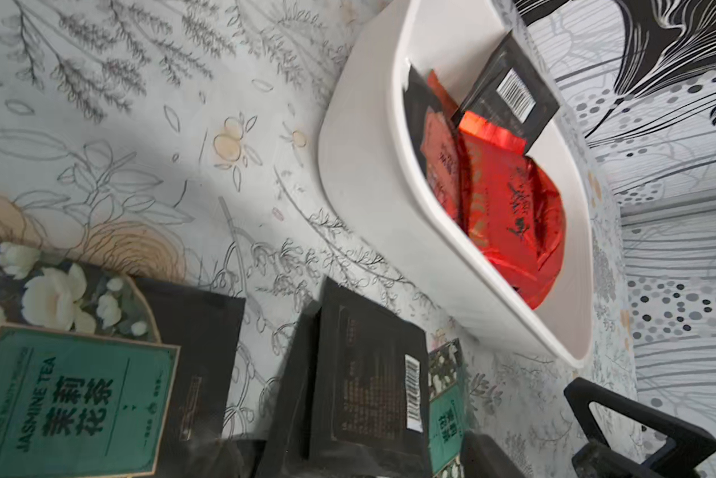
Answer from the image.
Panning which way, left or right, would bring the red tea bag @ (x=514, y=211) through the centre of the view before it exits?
right
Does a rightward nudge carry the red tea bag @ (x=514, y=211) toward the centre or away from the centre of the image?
away from the centre
